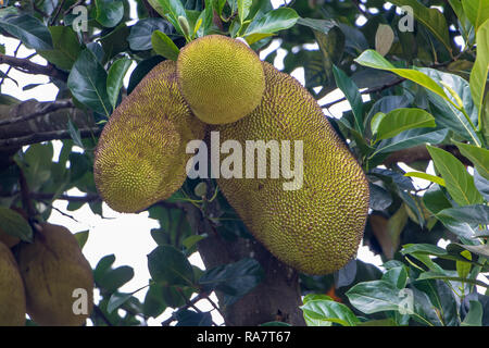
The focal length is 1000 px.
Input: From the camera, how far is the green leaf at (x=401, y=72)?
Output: About 165.8cm from the camera.
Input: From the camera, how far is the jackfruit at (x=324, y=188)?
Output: About 197.1cm from the camera.
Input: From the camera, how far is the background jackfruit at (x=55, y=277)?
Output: About 244.4cm from the camera.
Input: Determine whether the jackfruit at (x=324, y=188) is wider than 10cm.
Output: Yes
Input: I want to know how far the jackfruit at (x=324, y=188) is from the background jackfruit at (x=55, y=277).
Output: Around 81.2cm.
